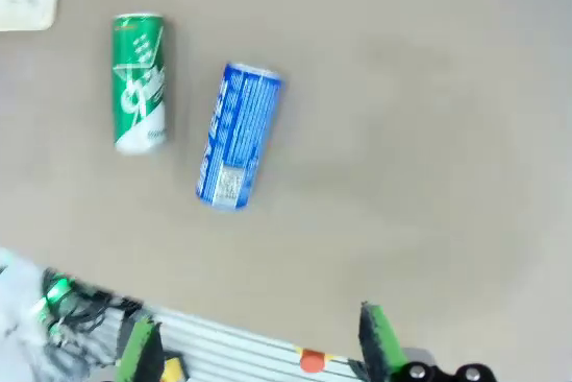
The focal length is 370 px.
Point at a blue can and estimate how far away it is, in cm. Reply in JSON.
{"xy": [247, 99], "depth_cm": 30.3}
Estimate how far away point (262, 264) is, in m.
0.420
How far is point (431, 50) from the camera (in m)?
0.296
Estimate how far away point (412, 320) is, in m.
0.406
